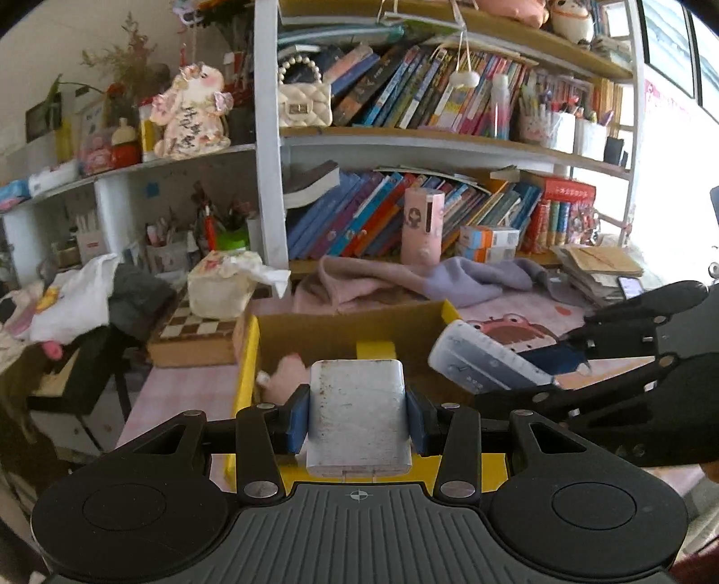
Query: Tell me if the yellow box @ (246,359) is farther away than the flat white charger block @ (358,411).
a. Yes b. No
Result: a.
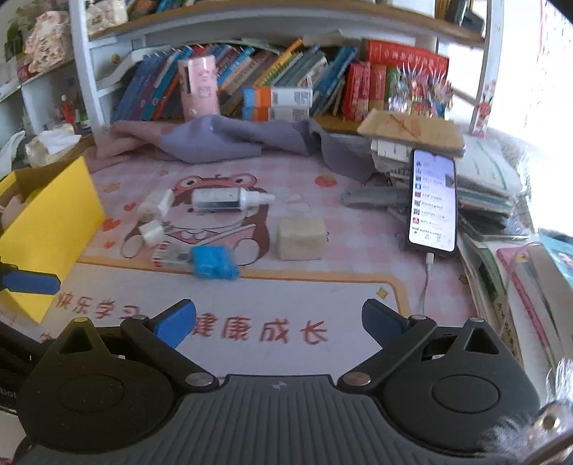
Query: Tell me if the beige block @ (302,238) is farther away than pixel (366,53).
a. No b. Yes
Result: a.
